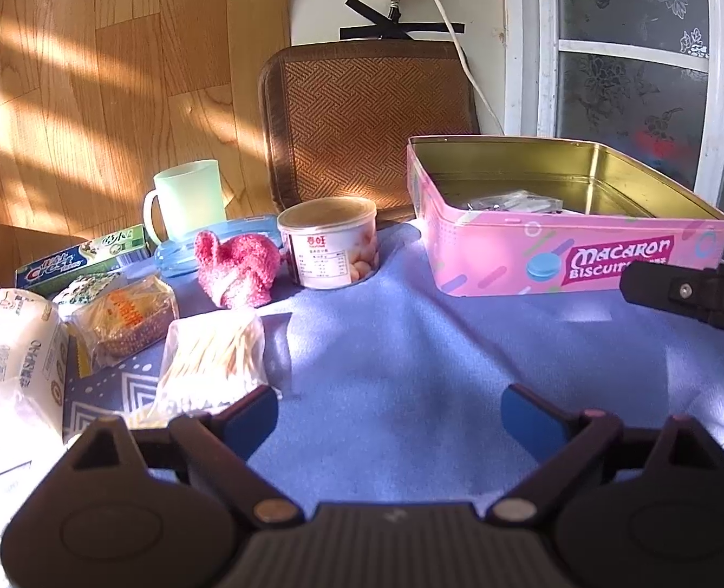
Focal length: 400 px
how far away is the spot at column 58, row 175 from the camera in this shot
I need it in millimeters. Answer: Depth: 414 mm.
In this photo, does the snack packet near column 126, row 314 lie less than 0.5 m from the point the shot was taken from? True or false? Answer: True
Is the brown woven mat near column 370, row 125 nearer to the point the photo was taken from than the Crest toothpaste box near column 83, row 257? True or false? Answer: False
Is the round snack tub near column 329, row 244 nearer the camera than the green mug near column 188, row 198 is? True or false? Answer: True
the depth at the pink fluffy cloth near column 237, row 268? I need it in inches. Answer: It's roughly 11.8 in from the lens.
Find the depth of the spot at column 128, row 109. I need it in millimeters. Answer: Roughly 426 mm.
